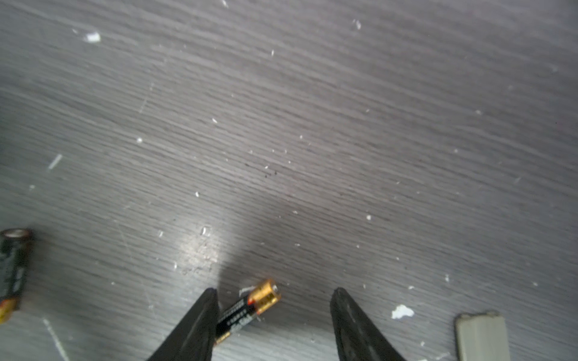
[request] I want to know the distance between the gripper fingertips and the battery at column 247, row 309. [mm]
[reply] Roughly 13 mm.
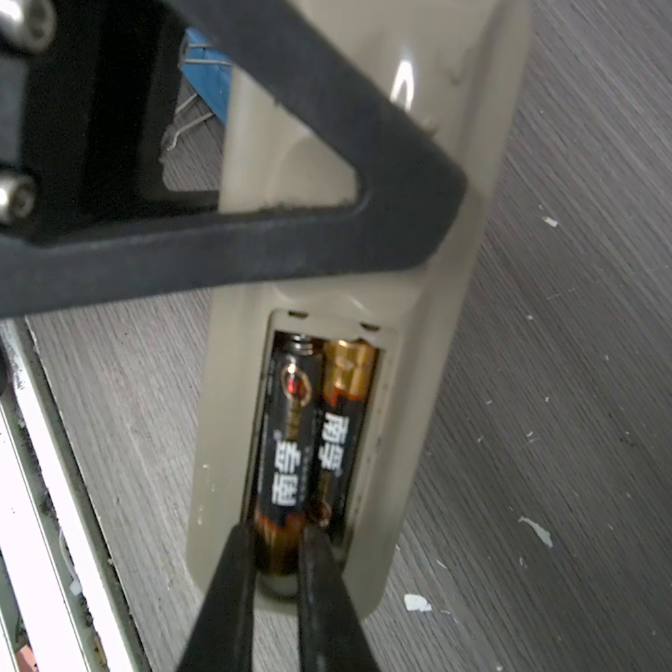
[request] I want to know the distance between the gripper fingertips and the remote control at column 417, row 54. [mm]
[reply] Roughly 90 mm.
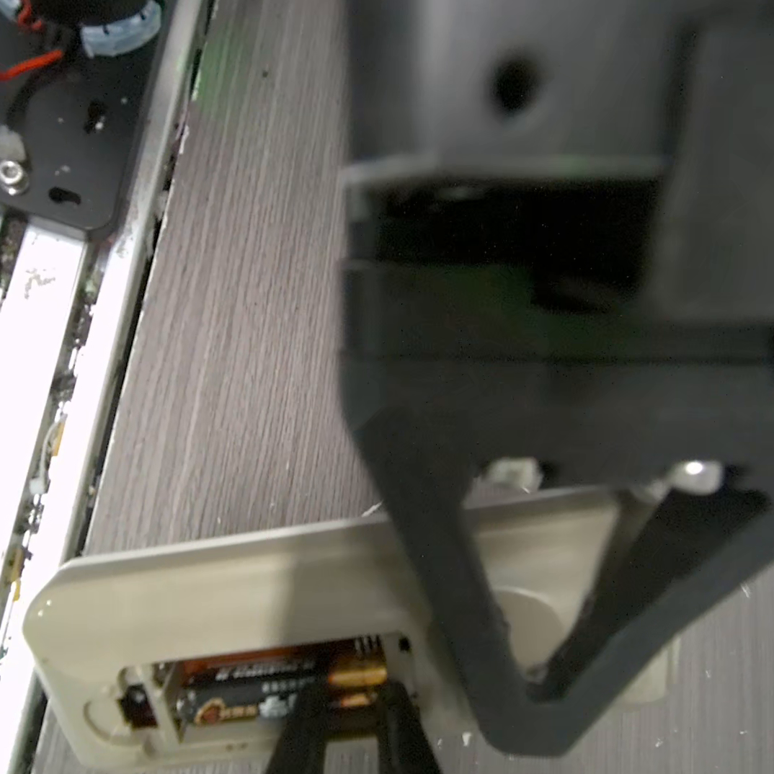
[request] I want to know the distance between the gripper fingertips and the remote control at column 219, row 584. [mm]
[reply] Roughly 34 mm.
